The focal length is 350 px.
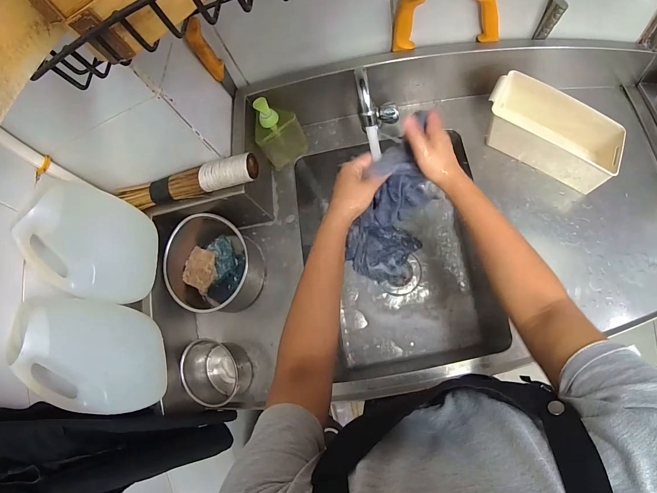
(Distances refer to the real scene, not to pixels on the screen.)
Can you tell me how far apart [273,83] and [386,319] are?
1.980 feet

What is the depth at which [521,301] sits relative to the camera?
0.349 metres

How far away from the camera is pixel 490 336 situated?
2.282 feet

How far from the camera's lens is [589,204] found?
1.889 ft

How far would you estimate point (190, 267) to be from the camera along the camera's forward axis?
0.672 m

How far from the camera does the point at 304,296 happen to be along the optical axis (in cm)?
44.9

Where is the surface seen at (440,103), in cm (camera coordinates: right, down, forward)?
(24.0, -31.6, 70.4)

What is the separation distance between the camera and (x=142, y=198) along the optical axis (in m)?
0.578

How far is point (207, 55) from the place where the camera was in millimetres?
488

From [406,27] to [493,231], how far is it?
0.389m

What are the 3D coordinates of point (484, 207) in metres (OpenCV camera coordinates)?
(0.194, -0.048, 0.408)

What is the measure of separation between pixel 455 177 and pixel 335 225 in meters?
0.173

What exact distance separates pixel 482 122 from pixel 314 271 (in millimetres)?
508

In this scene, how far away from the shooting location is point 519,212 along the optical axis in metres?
0.600

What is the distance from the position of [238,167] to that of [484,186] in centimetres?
45.4

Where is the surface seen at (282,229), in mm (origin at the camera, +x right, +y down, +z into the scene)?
(-92, -33, 705)

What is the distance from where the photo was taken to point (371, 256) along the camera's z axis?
0.896 metres
